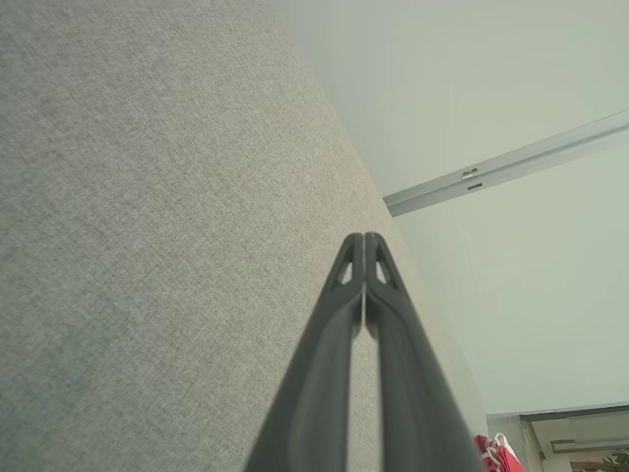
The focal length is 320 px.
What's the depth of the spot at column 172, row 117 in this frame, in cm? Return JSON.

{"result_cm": 17.9}

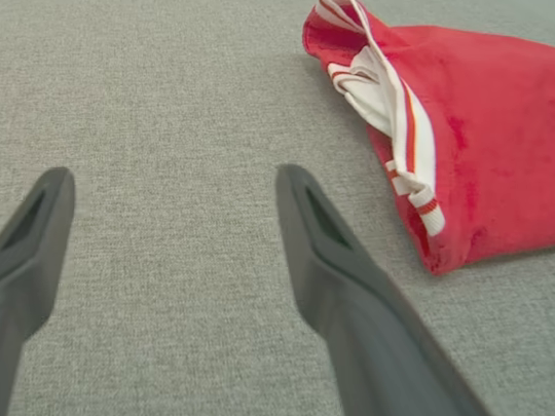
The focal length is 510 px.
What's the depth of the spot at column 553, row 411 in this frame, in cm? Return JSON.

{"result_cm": 20.3}

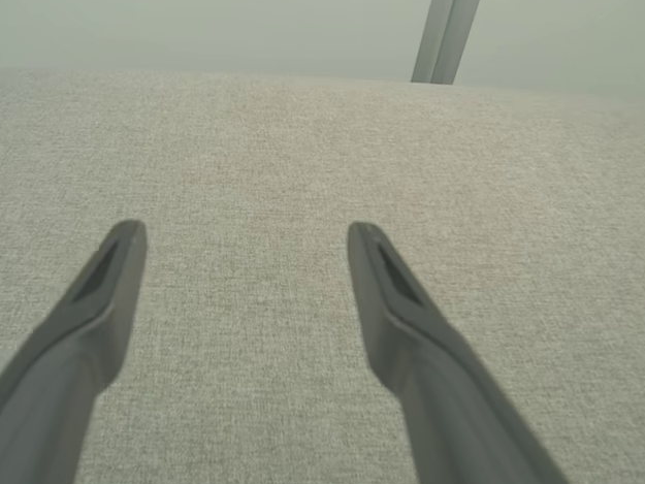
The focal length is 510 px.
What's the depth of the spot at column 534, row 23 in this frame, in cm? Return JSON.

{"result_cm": 74.6}

